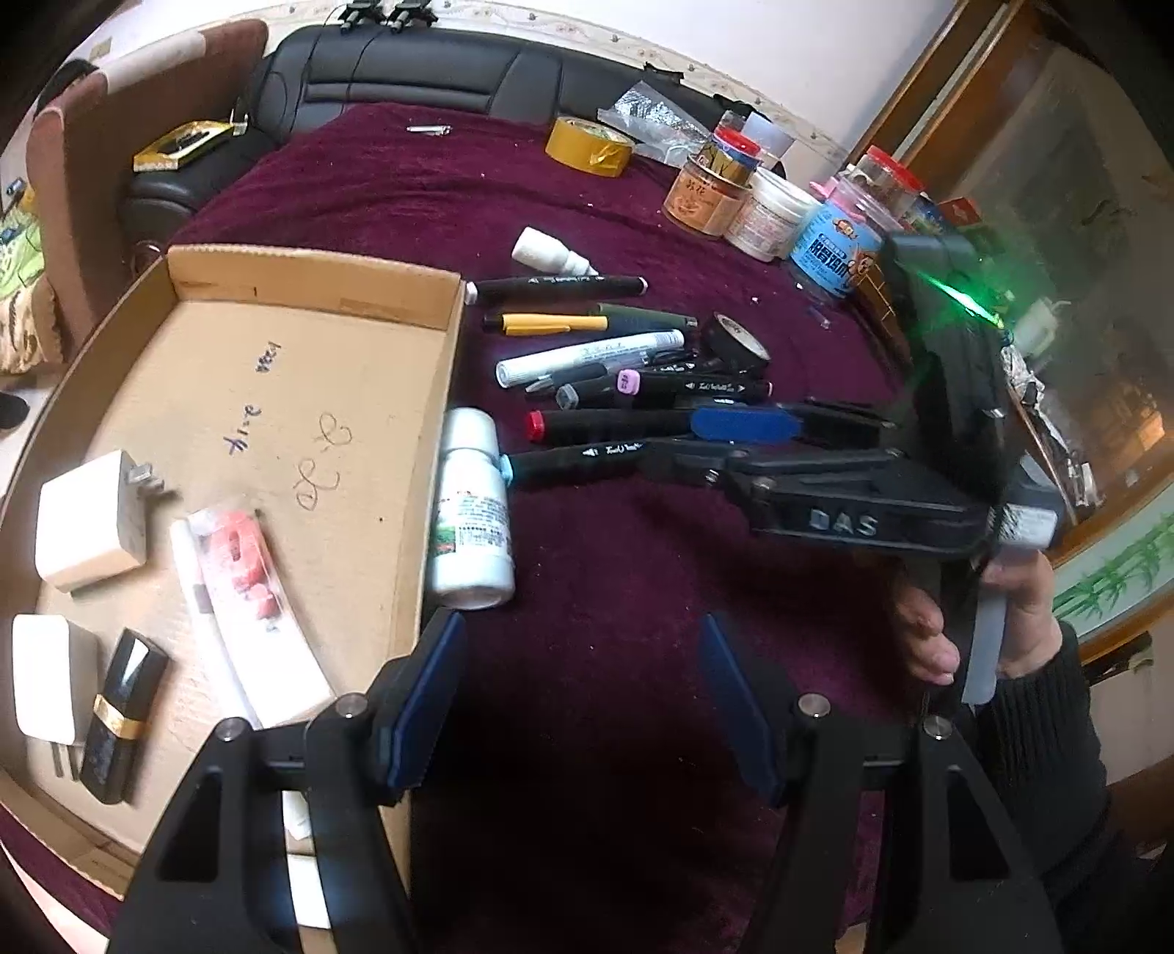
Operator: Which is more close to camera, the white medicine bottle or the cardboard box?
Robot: The white medicine bottle.
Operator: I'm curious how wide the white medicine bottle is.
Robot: 1.0 inches.
